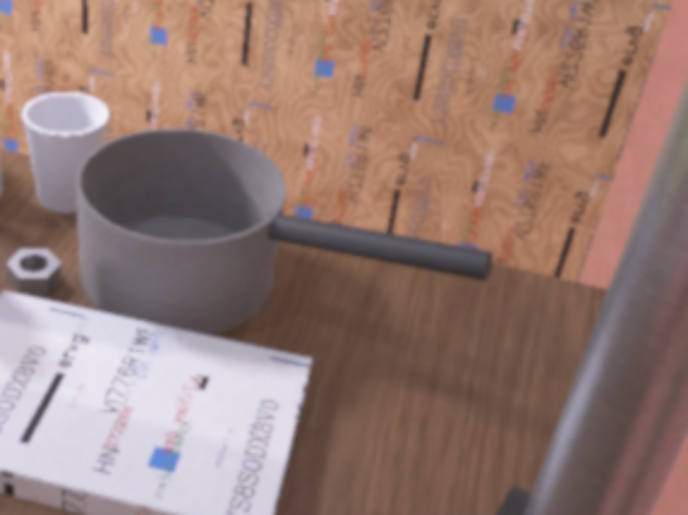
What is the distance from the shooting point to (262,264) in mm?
835

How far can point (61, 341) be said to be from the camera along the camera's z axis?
0.772m

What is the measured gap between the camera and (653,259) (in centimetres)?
47.0

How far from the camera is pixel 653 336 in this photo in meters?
0.481

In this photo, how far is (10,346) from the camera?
2.493ft

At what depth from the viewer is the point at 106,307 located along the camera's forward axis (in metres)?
0.830

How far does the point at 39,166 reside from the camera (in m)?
0.910

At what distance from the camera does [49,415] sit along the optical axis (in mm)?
712
